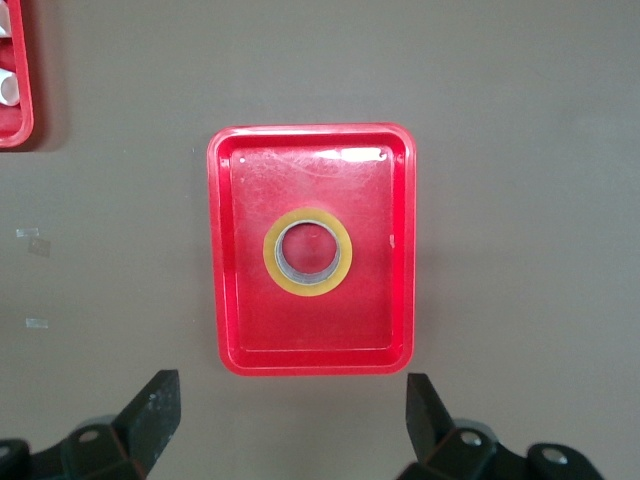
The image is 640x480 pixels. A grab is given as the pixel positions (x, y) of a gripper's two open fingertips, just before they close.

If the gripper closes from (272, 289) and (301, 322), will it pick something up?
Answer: No

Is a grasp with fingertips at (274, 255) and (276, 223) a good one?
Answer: No

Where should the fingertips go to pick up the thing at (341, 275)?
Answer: [[260, 235], [290, 244]]

